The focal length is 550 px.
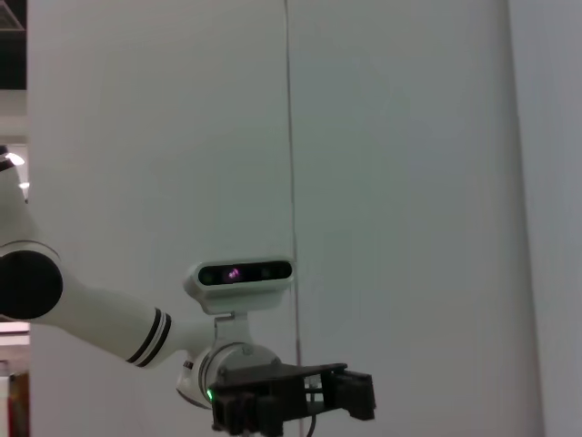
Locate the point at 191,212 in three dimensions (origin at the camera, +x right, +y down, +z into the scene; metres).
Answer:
(-0.150, -0.011, 0.778)

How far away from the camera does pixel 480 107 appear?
0.85 metres

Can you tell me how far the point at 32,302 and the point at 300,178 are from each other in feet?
1.48

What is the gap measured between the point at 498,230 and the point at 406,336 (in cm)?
21.4

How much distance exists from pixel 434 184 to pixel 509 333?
0.25 m

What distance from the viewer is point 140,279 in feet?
2.51

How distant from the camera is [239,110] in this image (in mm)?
796

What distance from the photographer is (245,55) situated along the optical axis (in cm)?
80.4

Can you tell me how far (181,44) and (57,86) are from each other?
0.18 meters

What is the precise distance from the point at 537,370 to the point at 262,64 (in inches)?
24.16

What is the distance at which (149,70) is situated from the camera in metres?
0.78

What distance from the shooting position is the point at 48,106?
2.497 feet

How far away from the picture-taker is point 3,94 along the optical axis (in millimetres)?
3605

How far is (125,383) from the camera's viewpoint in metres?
0.76

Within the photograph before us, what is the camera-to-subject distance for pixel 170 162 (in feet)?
2.55

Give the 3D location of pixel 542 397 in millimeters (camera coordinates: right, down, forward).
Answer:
(361, 261, 820)

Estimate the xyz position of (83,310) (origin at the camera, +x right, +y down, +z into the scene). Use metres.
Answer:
(-0.177, 0.075, 0.459)

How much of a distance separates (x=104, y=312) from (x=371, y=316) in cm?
43.8
